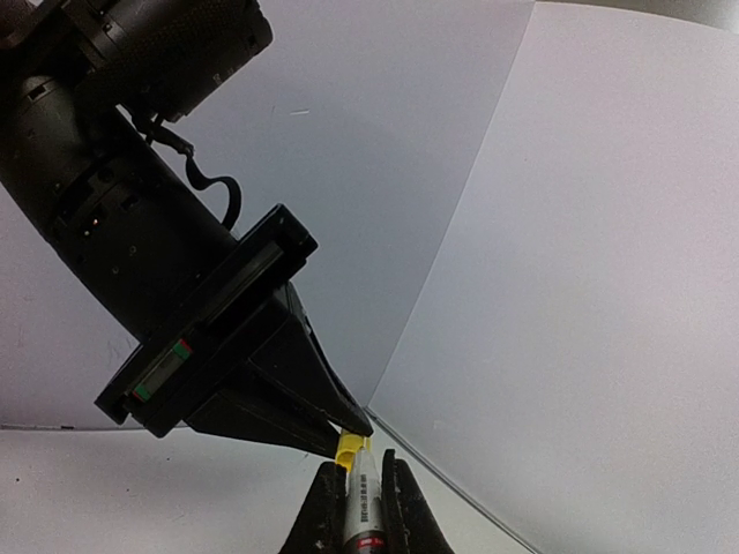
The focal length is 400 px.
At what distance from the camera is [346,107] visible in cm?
50.4

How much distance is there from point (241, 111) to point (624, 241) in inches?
22.08

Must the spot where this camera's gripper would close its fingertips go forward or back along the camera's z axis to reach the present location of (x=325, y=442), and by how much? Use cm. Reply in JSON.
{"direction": "forward", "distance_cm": 6.3}

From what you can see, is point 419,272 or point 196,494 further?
point 419,272

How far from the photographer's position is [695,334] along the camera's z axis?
0.421 metres

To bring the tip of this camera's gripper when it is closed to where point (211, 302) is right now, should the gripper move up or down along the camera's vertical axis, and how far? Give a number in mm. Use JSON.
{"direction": "up", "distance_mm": 43}

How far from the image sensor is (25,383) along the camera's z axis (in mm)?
351

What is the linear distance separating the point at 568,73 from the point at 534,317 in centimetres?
45.0

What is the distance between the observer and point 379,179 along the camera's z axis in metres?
0.592

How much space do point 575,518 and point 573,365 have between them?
0.826ft

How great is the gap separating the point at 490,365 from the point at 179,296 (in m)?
0.613

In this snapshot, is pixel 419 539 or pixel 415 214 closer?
pixel 419 539

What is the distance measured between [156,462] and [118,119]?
0.454 m

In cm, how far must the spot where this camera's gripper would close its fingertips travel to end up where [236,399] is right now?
6.4

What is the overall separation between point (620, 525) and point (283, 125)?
743 mm

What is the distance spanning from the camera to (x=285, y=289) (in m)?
0.149

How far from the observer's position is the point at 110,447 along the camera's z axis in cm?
40.5

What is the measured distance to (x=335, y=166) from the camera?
0.533 meters

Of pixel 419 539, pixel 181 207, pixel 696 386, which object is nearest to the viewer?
pixel 419 539

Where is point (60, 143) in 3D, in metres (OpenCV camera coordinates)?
(-0.099, -0.045, 0.101)

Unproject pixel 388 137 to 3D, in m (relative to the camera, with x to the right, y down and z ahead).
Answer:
(0.041, -0.210, 0.570)

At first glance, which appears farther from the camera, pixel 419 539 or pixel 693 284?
pixel 693 284

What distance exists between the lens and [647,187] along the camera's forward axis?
493 millimetres

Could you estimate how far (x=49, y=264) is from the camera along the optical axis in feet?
1.100

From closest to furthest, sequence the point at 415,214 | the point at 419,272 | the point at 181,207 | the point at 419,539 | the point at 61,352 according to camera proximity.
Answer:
the point at 419,539 < the point at 181,207 < the point at 61,352 < the point at 415,214 < the point at 419,272

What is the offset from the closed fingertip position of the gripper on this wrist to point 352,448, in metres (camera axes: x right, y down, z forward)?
(-0.006, 0.016, 0.055)

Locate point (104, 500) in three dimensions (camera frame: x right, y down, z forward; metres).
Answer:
(-0.281, 0.243, 0.329)
